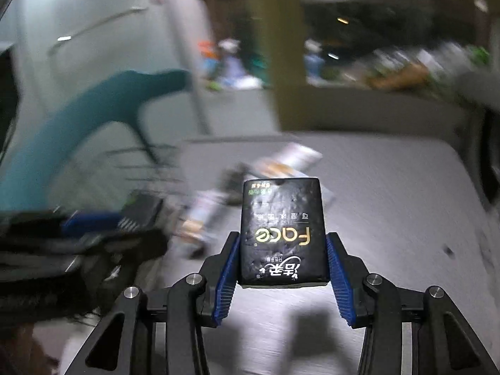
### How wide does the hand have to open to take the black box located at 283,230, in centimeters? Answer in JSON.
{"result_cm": 4.7}

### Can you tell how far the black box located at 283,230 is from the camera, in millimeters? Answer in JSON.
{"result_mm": 120}

